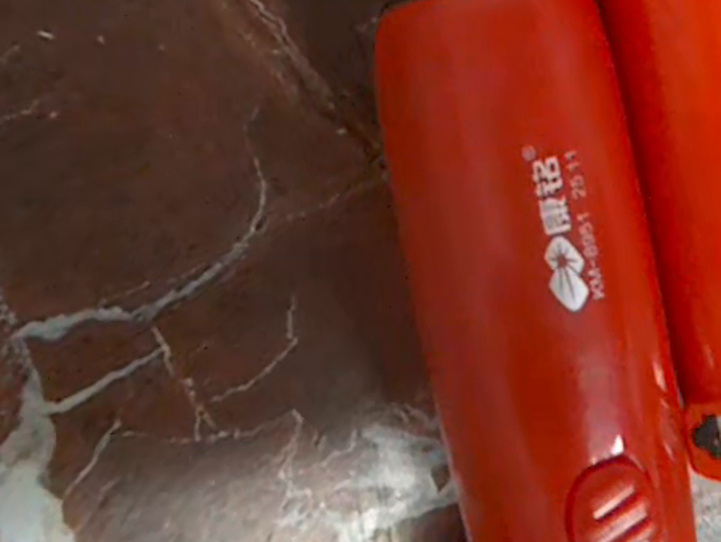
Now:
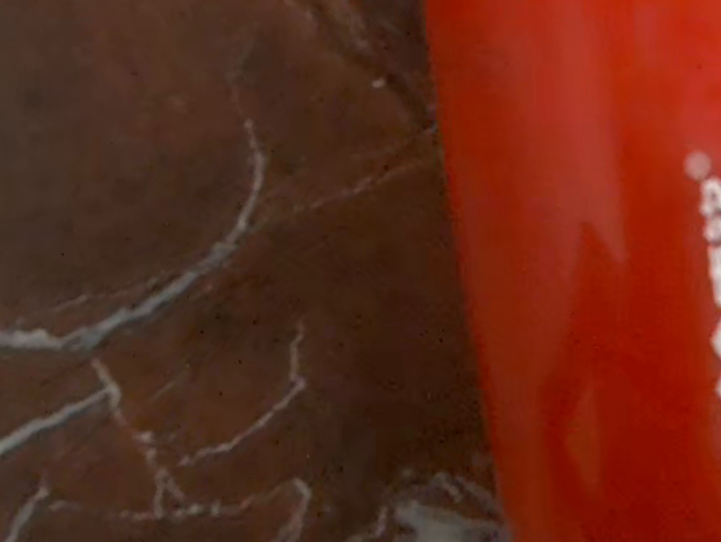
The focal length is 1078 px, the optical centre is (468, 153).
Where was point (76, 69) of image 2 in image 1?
[141, 128]
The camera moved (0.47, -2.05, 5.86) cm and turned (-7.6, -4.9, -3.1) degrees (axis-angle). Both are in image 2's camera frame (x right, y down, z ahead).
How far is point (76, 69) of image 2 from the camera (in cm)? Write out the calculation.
Same point in image 1: (141, 128)
Lens distortion: small
With the camera's turn undone = (141, 128) rotated by (7.6, 4.9, 3.1) degrees = (242, -29)
Parallax in x = 242 - 76 = 166 px
Pixels from centre = 242 - 468 = -226 px
Depth = (focal length * move right - pixels from centre * move ahead) / parallax = (1078 * 0.47 - (-226) * 5.86) / 166 = (506.66 - (-1324.36)) / 166 = 1831.02 / 166 = 11.0 cm
